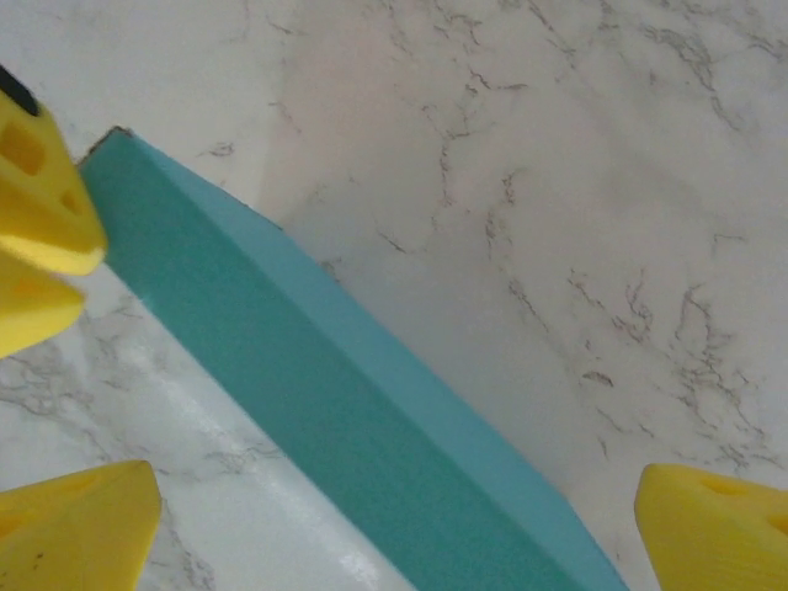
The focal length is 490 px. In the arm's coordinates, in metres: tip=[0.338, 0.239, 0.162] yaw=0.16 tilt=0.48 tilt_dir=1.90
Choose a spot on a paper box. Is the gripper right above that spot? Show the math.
Paper box: pixel (358, 420)
Where the gripper would land: (407, 449)
Offset right in the picture ≈ -0.012 m
Offset up in the picture ≈ 0.007 m
Picture right, in the arm's axes = (cos(yaw), sin(yaw)) = (cos(0.16), sin(0.16)) = (0.987, 0.159)
Picture up, in the arm's axes = (-sin(yaw), cos(yaw)) = (-0.159, 0.987)
Move = offset right × picture right + offset up × picture up = -0.012 × (0.987, 0.159) + 0.007 × (-0.159, 0.987) = (-0.013, 0.005) m
Target = tip + move = (0.338, 0.239) + (-0.013, 0.005) = (0.325, 0.244) m
Length of the move = √((-0.013)² + 0.005²) = 0.014 m
Lined up (within 0.02 m)? 0.014 < 0.02, so yes
